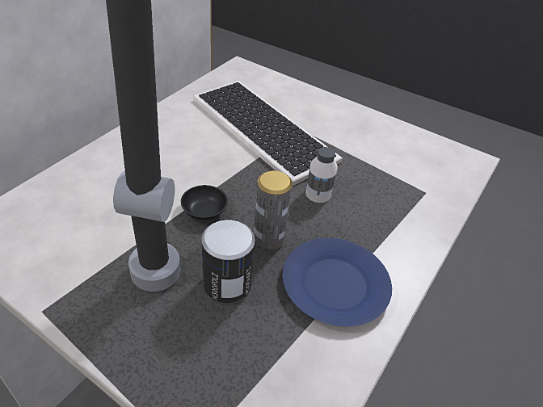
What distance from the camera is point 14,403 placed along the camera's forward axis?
4.792 feet

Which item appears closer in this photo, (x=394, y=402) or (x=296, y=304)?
(x=296, y=304)

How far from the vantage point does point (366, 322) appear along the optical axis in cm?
69.2

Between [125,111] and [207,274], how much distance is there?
0.26m

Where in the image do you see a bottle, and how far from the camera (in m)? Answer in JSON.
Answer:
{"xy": [322, 176], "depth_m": 0.844}

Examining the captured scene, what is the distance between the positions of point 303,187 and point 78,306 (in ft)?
1.47

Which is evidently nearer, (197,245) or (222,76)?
(197,245)

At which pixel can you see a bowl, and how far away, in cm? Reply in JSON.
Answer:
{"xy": [204, 202], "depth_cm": 85.9}

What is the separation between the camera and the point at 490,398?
1617 millimetres

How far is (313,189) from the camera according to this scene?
0.87m

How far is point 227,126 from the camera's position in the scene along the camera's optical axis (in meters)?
1.02

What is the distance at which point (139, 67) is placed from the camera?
1.637 ft

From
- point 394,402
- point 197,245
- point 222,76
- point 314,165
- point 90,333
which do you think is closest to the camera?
point 90,333

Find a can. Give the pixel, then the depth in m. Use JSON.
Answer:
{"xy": [271, 209], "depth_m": 0.724}

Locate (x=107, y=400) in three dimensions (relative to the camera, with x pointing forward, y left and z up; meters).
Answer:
(1.495, 0.519, -0.624)

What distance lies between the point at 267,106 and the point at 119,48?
0.61 metres

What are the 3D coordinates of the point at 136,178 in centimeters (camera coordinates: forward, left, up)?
(58.4, 16.7, 3.1)

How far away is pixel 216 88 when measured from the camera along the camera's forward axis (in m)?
1.12

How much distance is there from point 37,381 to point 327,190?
103.9 centimetres

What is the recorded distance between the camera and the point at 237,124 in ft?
3.34
